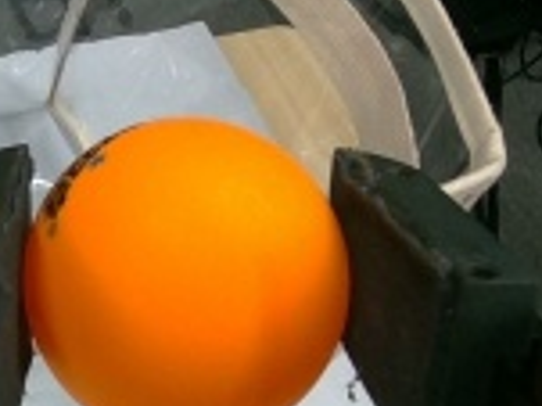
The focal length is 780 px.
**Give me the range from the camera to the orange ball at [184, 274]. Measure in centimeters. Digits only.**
8.1

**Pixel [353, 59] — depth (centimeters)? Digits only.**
30.5

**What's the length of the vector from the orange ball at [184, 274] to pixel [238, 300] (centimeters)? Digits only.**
0.6

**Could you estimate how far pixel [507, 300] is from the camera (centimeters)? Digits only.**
7.5

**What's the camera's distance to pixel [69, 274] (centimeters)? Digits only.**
8.4

